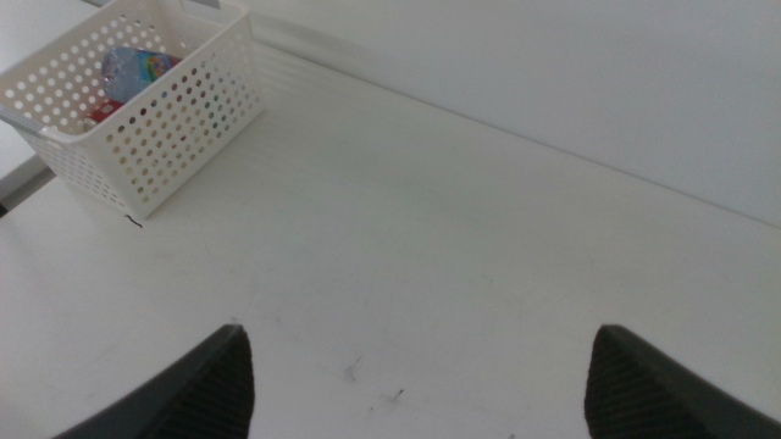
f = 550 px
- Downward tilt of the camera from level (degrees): 51 deg
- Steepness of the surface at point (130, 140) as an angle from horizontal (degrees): 82 deg
